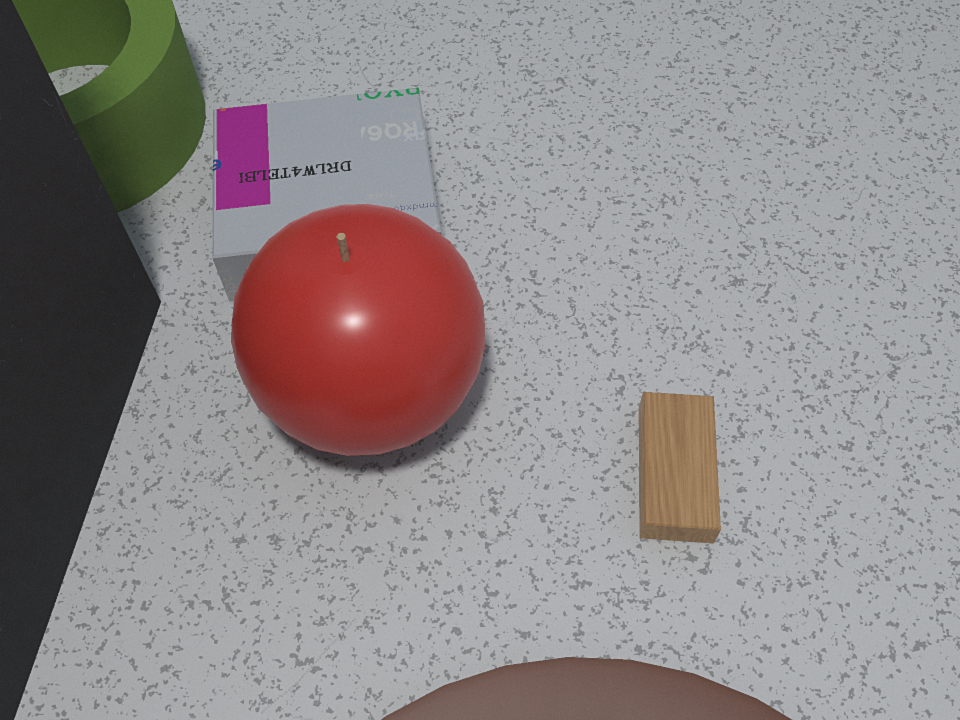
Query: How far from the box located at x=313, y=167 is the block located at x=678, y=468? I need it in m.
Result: 0.172 m
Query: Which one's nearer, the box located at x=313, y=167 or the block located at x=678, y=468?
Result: The block
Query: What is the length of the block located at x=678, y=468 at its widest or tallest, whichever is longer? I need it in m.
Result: 0.049 m
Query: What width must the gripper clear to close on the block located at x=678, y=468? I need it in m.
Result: 0.025 m
